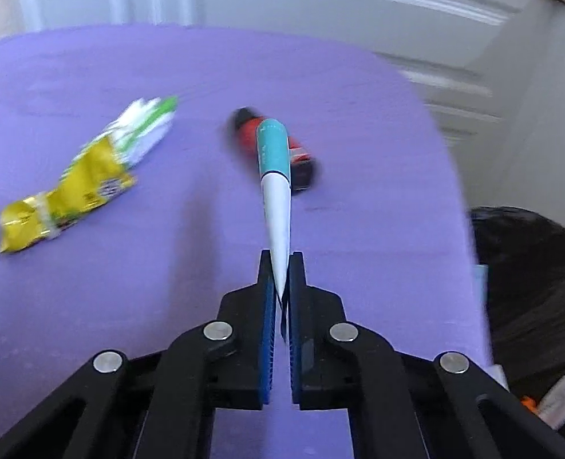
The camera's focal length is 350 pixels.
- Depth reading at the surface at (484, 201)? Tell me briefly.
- About 81.2 centimeters from the camera.
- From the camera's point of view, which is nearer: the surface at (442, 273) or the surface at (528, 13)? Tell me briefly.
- The surface at (442, 273), by the look of it.
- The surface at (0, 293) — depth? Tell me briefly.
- Approximately 13.9 centimeters.
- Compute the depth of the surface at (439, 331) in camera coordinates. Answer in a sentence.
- I'd estimate 14.7 centimeters.
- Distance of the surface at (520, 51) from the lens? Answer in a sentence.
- The depth is 54.0 centimeters.
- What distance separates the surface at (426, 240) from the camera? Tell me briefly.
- Close to 18.1 centimeters.
